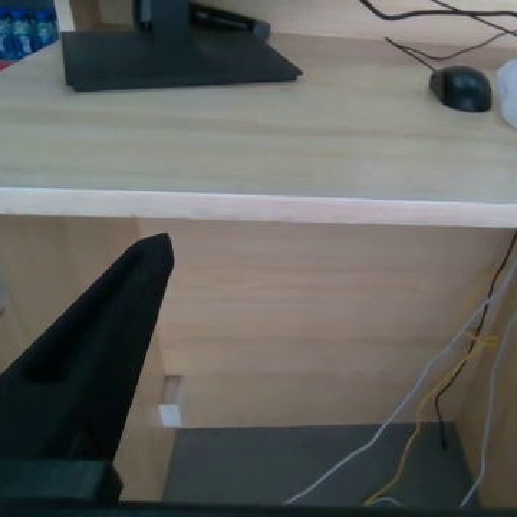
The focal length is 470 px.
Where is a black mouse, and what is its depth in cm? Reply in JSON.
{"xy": [460, 84], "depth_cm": 46.5}
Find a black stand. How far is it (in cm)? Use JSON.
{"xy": [201, 49], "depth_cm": 50.2}
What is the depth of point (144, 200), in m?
0.289
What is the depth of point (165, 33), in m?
0.505
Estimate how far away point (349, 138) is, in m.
0.378
